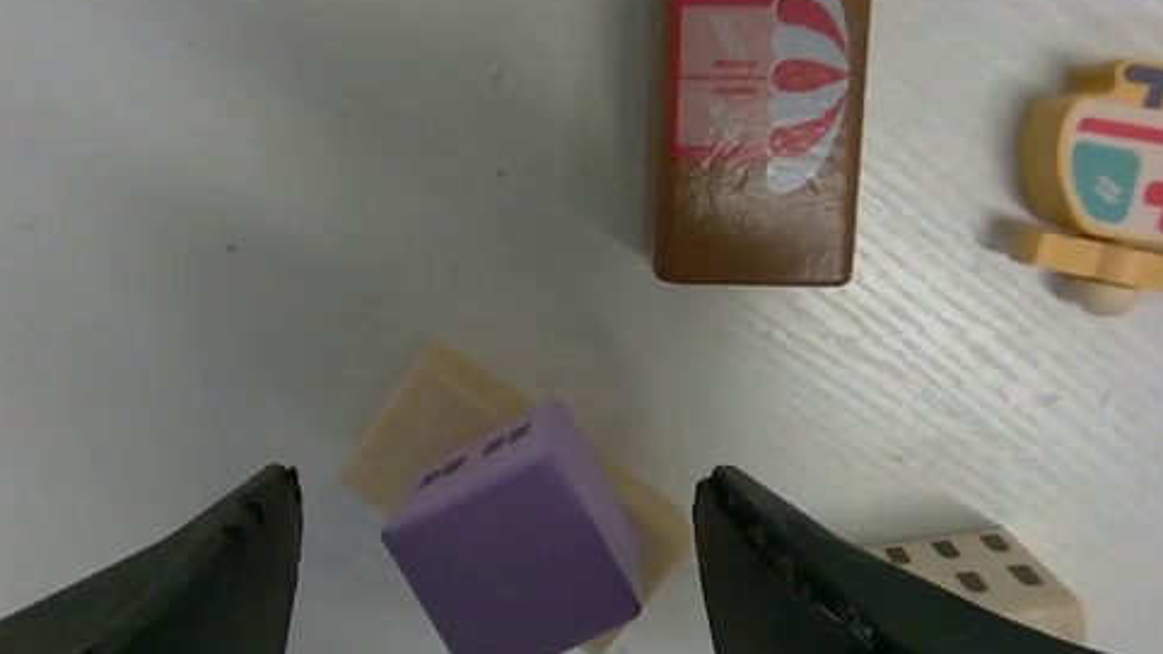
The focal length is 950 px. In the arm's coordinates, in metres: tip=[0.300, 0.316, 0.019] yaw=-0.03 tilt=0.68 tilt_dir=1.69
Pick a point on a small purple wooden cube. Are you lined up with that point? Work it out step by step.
Small purple wooden cube: pixel (510, 541)
Where the gripper would land if lowered vertically: (496, 486)
Gap right in the picture ≈ 0.003 m
Gap up in the picture ≈ -0.006 m
Picture right, in the arm's axes = (cos(yaw), sin(yaw)) = (cos(-0.03), sin(-0.03)) = (1.000, -0.030)
Picture up, in the arm's axes = (-sin(yaw), cos(yaw)) = (0.030, 1.000)
Move = gap right × picture right + gap up × picture up = 0.003 × (1.000, -0.030) + (-0.006) × (0.030, 1.000) = (0.003, -0.006) m
Goal = tip + move = (0.300, 0.316) + (0.003, -0.006) = (0.303, 0.310) m
Distance to move = √(0.003² + (-0.006)²) = 0.007 m
Lined up (within 0.02 m)? 0.007 < 0.02, so yes
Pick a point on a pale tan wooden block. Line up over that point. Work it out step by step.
Pale tan wooden block: pixel (452, 401)
Where the gripper would land if lowered vertically: (496, 486)
Gap right in the picture ≈ -0.010 m
Gap up in the picture ≈ 0.009 m
Picture right, in the arm's axes = (cos(yaw), sin(yaw)) = (cos(-0.03), sin(-0.03)) = (1.000, -0.030)
Picture up, in the arm's axes = (-sin(yaw), cos(yaw)) = (0.030, 1.000)
Move = gap right × picture right + gap up × picture up = -0.010 × (1.000, -0.030) + 0.009 × (0.030, 1.000) = (-0.010, 0.009) m
Goal = tip + move = (0.300, 0.316) + (-0.010, 0.009) = (0.290, 0.325) m
Distance to move = √((-0.010)² + 0.009²) = 0.013 m
Lined up before the move (within 0.02 m)? 0.013 < 0.02, so yes
